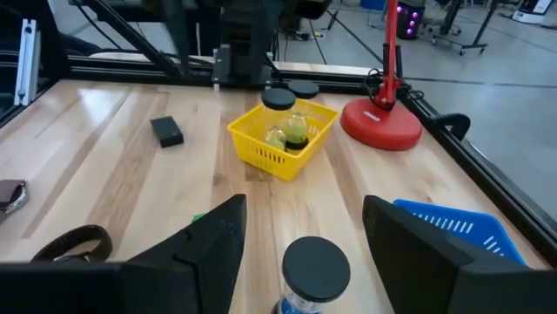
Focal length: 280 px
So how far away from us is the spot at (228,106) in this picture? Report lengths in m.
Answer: about 0.544 m
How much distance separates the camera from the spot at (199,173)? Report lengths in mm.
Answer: about 391 mm
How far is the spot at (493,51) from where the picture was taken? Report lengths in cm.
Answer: about 421.0 cm
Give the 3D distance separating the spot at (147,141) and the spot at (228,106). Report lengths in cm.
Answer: about 17.0 cm
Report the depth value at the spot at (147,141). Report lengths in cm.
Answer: about 43.2 cm
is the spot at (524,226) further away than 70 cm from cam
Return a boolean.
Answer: false
